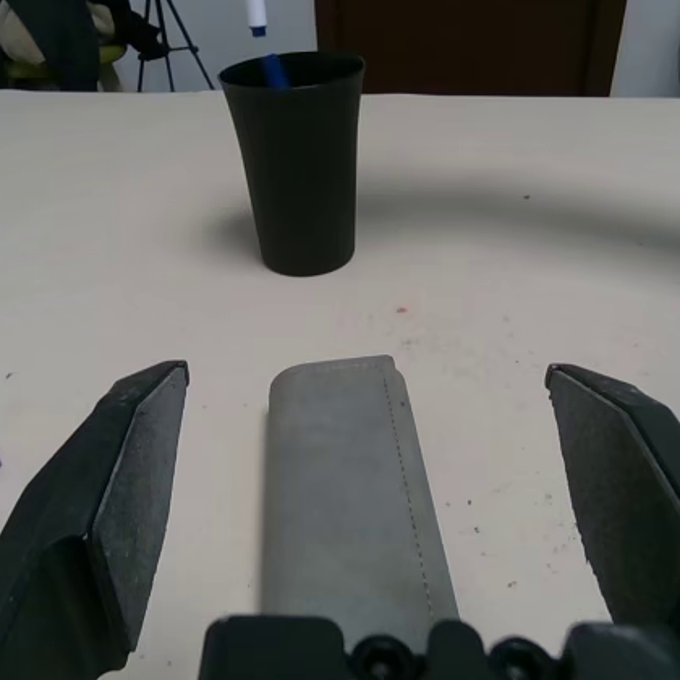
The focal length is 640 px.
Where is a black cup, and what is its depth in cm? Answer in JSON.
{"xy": [297, 159], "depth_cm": 33.5}
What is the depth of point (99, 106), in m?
0.754
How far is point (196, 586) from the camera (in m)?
0.216
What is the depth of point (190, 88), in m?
2.416
